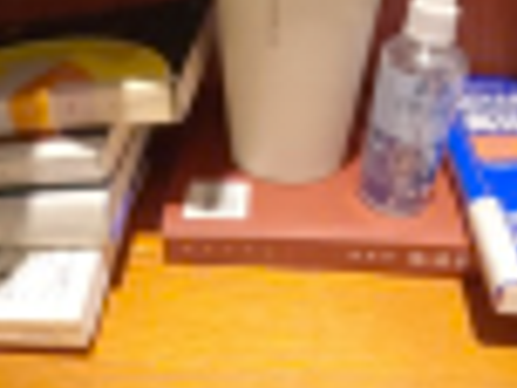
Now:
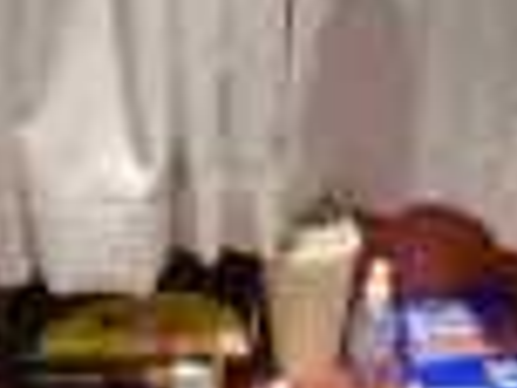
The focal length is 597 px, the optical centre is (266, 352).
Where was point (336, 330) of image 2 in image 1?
[347, 86]
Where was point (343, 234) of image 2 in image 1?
out of view
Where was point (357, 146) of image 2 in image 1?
out of view
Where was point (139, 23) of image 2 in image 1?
out of view
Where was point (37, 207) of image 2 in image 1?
out of view
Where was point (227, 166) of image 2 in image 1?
out of view
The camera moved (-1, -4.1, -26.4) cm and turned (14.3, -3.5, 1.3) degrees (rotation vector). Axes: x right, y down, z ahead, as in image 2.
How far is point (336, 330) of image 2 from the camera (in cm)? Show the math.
Same point in image 1: (347, 86)
Lens distortion: too large to triangulate
Estimated depth ≈ 56.1 cm
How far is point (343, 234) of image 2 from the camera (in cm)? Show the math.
Same point in image 1: out of view, so can't triangulate
Estimated depth ≈ 50.7 cm
